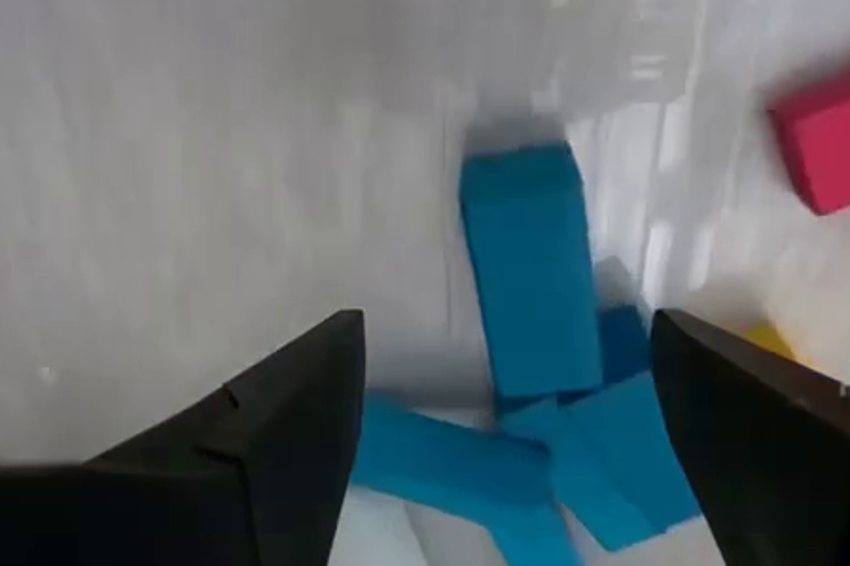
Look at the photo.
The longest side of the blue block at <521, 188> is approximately 66 mm.
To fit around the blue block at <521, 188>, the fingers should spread 28 mm.
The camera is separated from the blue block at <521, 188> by 149 mm.
